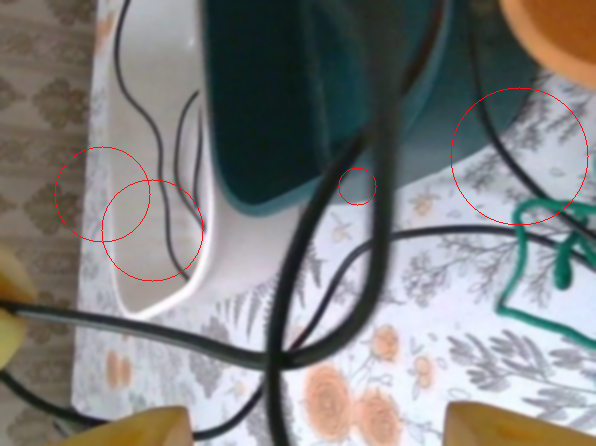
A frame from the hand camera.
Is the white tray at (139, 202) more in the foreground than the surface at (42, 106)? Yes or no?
yes
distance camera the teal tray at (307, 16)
about 35.3 centimetres
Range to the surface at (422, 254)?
about 27.6 centimetres
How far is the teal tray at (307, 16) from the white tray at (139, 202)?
about 19.3 centimetres
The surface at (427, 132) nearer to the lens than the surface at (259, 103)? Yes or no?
yes
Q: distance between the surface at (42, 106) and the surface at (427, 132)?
about 70.6 centimetres
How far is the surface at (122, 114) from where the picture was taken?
about 46.7 centimetres
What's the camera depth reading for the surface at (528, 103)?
about 23.4 centimetres
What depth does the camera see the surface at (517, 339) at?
about 23.3 centimetres
